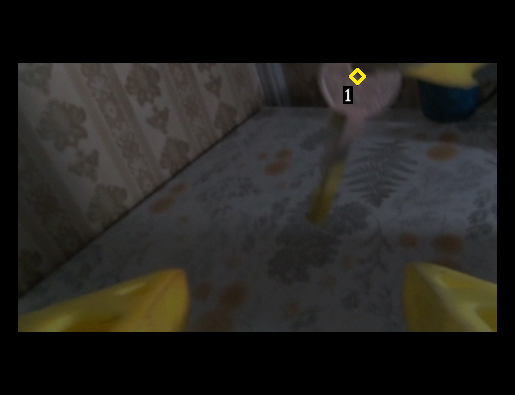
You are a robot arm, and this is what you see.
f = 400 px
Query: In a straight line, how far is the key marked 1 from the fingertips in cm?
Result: around 5.1 centimetres
